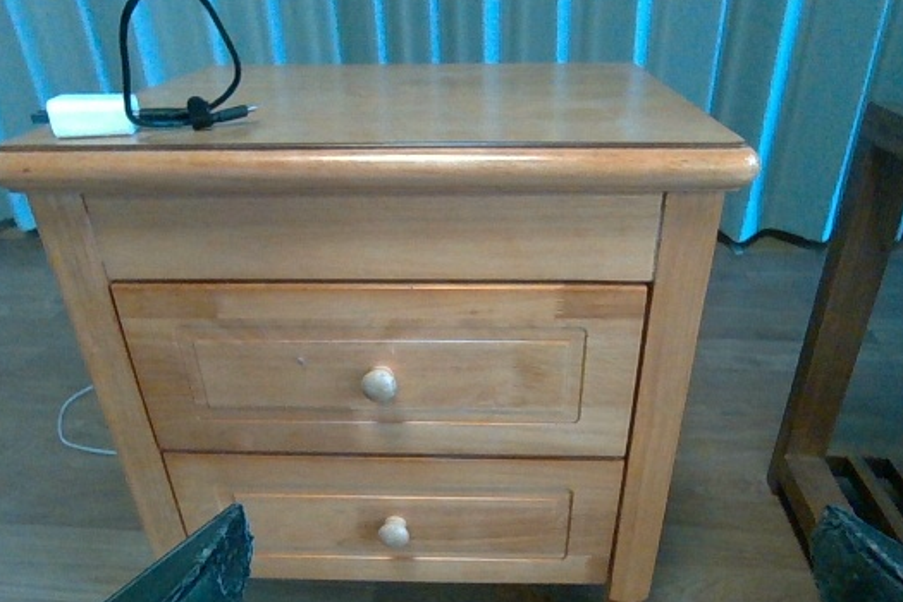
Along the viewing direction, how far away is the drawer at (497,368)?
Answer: Depth: 49.4 cm.
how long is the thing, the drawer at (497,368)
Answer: close to 36.7 cm
